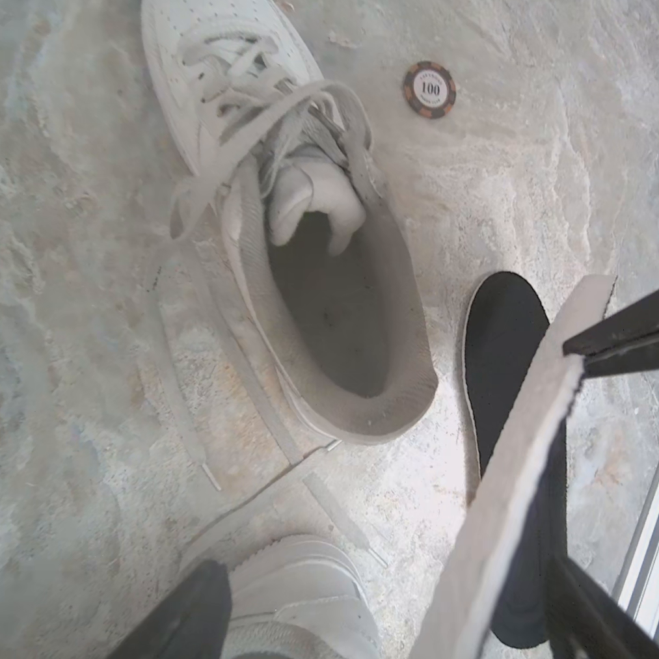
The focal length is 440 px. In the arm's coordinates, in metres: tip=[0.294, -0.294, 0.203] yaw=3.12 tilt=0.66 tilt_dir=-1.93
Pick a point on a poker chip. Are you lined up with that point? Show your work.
Poker chip: pixel (429, 88)
Where the gripper would land, going straight down: (317, 459)
Gap right in the image ≈ 0.075 m
Gap up in the image ≈ 0.242 m
Image right, in the arm's axes = (cos(yaw), sin(yaw)) = (cos(3.12), sin(3.12)) = (-1.000, 0.022)
Image up, in the arm's axes = (-sin(yaw), cos(yaw)) = (-0.022, -1.000)
Move = gap right × image right + gap up × image up = 0.075 × (-1.000, 0.022) + 0.242 × (-0.022, -1.000) = (-0.080, -0.240) m
Target = tip + move = (0.294, -0.294) + (-0.080, -0.240) = (0.214, -0.534) m
Length of the move = √((-0.080)² + (-0.240)²) = 0.253 m
Lined up (within 0.02 m)? 0.253 ≥ 0.02, so no
